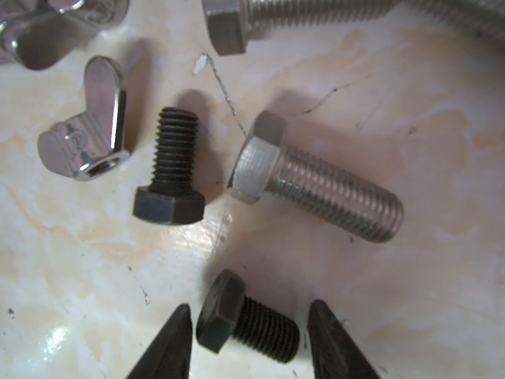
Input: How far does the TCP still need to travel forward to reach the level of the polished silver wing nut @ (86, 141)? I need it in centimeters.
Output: Looks like 1.7 cm.
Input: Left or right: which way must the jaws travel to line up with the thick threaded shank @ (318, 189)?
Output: Right, judging by the image.
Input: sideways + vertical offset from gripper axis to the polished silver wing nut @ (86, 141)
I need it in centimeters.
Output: You'd move 5.5 cm left and 5.9 cm up.
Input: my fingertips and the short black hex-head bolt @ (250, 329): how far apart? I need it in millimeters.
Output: My estimate: 5 mm.
